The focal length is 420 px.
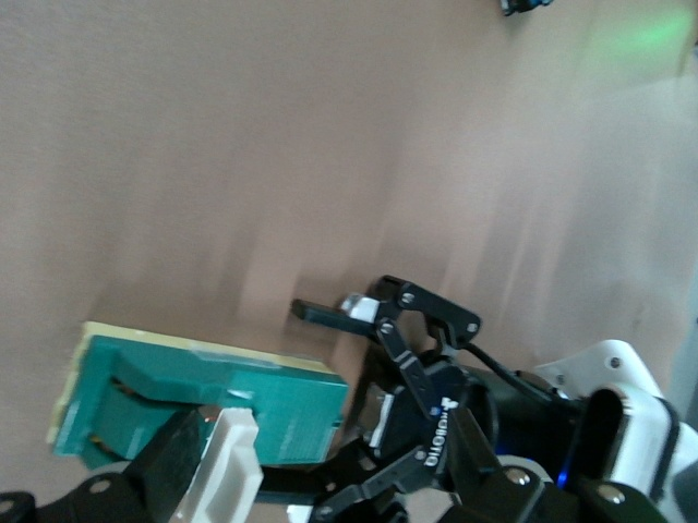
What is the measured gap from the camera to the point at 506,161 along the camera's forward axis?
298 millimetres

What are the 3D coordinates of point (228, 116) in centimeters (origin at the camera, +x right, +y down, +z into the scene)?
(-5.5, -6.5, 18.7)

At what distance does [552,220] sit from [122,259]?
0.313 m

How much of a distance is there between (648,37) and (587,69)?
10.3cm

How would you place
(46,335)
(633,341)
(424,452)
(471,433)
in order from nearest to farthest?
(471,433) → (46,335) → (424,452) → (633,341)

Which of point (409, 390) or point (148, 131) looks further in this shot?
point (409, 390)

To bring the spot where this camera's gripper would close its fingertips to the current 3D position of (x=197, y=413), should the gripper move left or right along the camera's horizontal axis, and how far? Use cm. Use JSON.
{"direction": "left", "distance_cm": 4.4}

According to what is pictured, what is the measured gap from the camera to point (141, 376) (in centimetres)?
14.6

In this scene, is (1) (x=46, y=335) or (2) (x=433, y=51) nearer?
(1) (x=46, y=335)

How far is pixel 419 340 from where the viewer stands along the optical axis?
0.280 meters

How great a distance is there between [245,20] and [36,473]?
0.685 ft

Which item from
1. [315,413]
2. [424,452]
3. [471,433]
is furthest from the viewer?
[424,452]

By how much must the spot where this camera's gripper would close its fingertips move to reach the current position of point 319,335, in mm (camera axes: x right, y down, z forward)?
(-7, -20, 73)

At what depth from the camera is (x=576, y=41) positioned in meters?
0.319

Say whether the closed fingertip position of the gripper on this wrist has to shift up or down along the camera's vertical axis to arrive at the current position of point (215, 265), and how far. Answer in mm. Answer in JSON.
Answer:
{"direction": "up", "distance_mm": 59}

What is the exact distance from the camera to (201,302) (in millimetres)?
196

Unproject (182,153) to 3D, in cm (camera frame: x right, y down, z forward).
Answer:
(-7.2, -4.7, 17.9)

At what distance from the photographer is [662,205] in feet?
1.507

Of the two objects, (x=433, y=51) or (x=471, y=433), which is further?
(x=433, y=51)

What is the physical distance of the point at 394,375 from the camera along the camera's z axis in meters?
0.232

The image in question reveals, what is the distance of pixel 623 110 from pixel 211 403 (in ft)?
1.363

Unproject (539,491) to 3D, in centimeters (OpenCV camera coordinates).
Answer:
(4.4, 5.4, 9.8)

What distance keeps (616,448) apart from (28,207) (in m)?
0.283

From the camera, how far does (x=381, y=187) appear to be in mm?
241

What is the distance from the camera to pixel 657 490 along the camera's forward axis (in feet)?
0.717

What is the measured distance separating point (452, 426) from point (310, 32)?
184 mm

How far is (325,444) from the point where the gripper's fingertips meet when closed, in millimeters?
59
